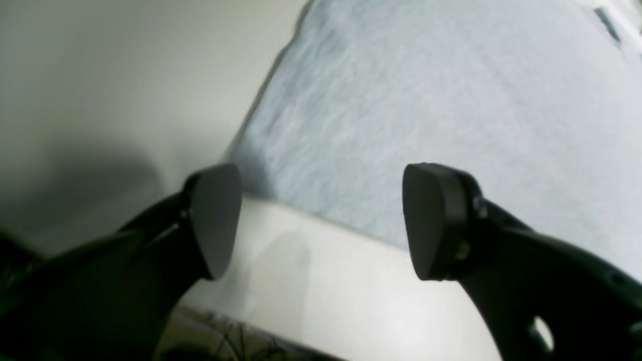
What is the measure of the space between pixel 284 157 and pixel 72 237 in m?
0.123

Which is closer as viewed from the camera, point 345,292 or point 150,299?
point 150,299

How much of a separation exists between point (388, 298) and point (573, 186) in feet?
0.668

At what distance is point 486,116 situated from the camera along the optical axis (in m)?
0.237

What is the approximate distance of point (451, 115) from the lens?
8.96 inches

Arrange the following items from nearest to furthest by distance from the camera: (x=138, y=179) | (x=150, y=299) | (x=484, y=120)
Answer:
1. (x=150, y=299)
2. (x=138, y=179)
3. (x=484, y=120)

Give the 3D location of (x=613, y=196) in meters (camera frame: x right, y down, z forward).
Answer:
(0.264, 0.012, 0.246)

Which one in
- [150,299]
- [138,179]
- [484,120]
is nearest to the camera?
[150,299]

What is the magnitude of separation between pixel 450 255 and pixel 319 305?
0.103 meters

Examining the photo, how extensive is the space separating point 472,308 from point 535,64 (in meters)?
0.261

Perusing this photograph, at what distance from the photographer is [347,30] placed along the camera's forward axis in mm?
232

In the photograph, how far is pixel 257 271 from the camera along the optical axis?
0.510 ft

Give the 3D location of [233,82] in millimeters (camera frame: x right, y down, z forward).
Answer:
(-65, -71, 193)

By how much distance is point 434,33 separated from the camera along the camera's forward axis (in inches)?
10.09

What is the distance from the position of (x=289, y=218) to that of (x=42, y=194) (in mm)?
135

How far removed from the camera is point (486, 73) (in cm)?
25.5

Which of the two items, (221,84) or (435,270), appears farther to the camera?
(221,84)

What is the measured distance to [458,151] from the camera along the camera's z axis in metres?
0.217

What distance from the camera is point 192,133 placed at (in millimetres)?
175

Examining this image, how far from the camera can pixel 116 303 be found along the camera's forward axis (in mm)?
57

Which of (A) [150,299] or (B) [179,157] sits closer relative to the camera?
(A) [150,299]

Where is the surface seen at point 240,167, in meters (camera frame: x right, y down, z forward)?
(-0.054, -0.010, 0.173)

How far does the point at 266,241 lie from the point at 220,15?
0.574 ft
